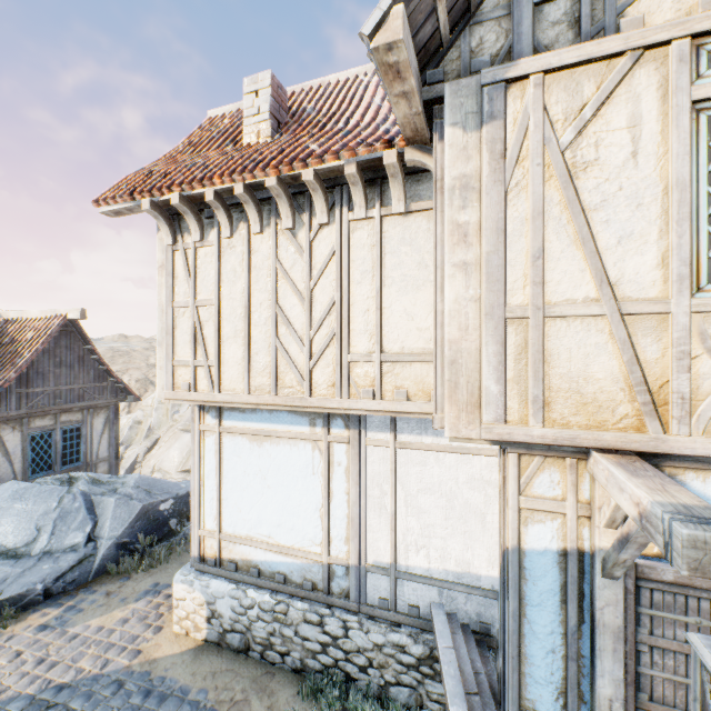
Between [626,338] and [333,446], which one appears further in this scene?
[333,446]

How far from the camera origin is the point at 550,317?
8.96 ft

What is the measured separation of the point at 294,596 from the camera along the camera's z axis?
545 centimetres

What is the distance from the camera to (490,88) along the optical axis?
9.41 feet

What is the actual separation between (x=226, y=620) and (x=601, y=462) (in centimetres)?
607

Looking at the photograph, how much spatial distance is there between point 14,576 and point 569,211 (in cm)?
1061

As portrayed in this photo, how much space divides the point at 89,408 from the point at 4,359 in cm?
264

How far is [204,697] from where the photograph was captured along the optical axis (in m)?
4.88

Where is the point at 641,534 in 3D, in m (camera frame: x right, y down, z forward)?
(1.68, 1.05, 2.09)

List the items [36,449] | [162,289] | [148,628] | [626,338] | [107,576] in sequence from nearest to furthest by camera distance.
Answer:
[626,338], [162,289], [148,628], [107,576], [36,449]

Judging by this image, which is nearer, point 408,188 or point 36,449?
point 408,188

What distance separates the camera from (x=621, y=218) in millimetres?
2600

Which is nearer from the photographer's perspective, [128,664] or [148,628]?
[128,664]

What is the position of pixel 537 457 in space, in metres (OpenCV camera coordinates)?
(1.51, 0.85, 2.96)

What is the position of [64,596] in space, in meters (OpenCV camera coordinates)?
(-5.67, 4.69, 6.94)

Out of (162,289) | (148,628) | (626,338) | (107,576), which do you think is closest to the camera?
(626,338)

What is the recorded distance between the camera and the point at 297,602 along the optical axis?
533 centimetres

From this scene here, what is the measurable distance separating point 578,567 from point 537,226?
274cm

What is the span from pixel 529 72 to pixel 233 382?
186 inches

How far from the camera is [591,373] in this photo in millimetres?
2662

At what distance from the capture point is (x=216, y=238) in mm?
5246

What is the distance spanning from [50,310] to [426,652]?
43.6 feet

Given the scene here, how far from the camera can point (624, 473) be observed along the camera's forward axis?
2.15 metres
